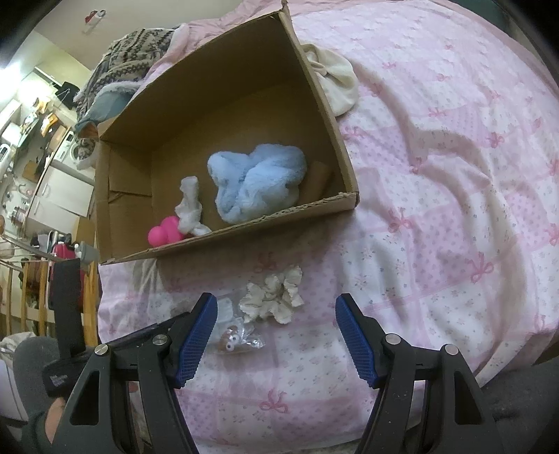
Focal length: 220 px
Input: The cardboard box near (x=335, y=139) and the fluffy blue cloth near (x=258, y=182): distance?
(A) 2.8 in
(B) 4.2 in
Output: A
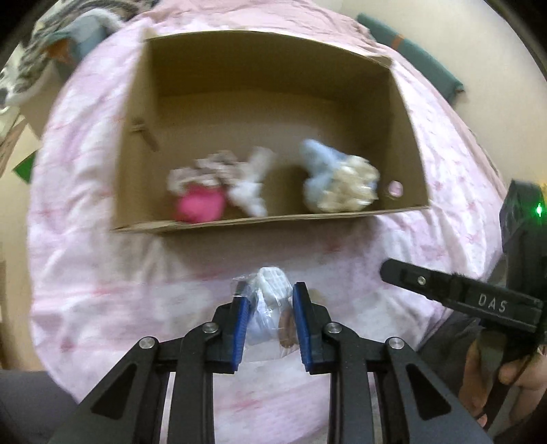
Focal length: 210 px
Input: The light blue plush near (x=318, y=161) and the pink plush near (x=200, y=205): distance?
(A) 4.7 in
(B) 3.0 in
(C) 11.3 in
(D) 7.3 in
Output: A
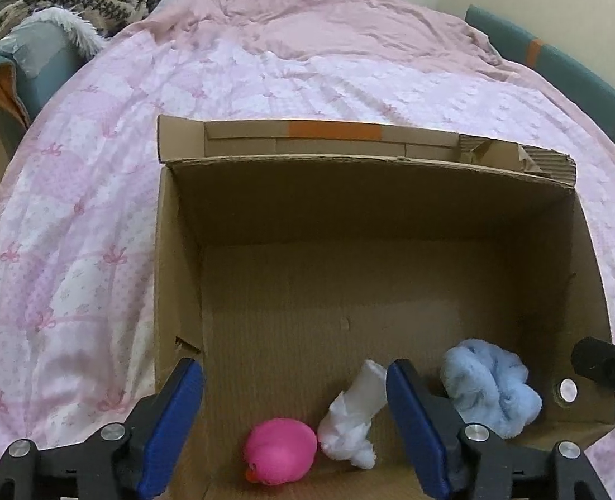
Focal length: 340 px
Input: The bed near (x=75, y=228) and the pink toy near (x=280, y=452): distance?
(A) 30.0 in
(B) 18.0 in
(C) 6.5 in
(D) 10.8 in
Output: D
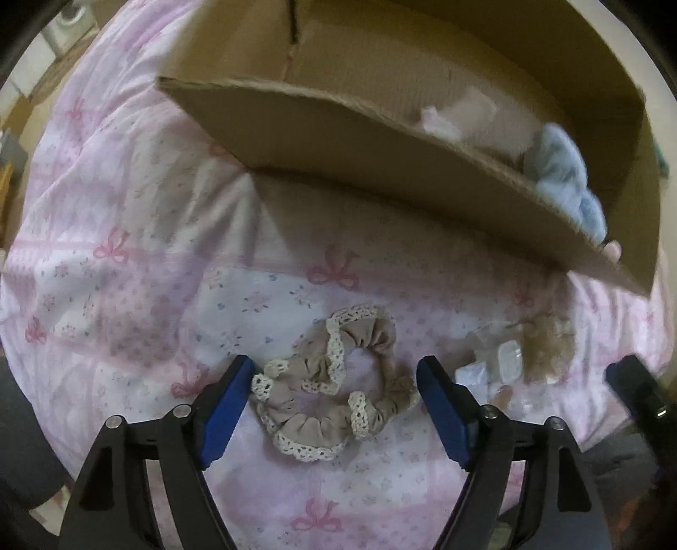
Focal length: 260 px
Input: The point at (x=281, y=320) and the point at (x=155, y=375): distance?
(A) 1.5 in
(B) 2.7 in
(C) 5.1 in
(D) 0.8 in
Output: B
